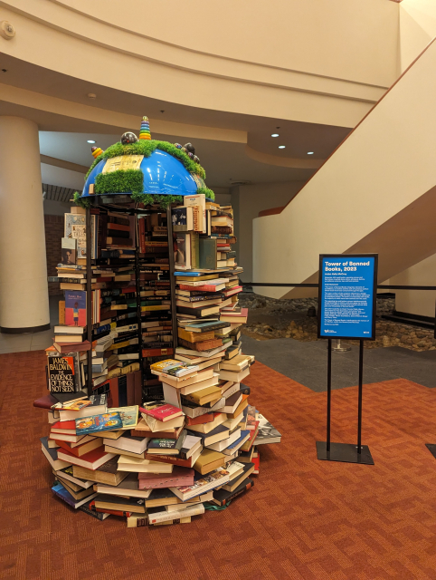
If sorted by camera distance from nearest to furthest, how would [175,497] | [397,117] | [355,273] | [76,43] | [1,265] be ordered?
[175,497] → [355,273] → [397,117] → [76,43] → [1,265]

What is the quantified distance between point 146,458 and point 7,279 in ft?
17.7

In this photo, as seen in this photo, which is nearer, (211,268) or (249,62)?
(211,268)

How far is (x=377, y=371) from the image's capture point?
4.47 metres

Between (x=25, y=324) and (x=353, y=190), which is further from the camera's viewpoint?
(x=25, y=324)

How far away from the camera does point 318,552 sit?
177cm

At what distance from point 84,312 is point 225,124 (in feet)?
20.7

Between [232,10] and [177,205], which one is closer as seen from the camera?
[177,205]

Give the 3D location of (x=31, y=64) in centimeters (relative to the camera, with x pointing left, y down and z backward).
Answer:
(243, -293, -489)

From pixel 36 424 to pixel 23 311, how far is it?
380 cm

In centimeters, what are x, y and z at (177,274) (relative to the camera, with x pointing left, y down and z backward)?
(24, -10, -227)

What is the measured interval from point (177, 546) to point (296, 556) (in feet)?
1.85

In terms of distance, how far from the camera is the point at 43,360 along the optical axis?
5.03m

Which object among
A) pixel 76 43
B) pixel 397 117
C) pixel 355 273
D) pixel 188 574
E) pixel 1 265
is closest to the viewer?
pixel 188 574

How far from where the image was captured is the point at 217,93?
6.54 m

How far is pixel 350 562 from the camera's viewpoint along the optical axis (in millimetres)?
1714

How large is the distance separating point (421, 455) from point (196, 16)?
6742mm

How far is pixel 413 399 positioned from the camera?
11.8ft

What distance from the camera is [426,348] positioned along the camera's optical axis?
5.61 metres

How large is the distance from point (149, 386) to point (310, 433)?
1.33 metres

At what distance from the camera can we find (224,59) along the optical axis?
21.0ft

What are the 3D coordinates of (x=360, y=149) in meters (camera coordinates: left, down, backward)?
(-1.82, -1.78, -4.79)

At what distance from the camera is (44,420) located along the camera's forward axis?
3.22 meters
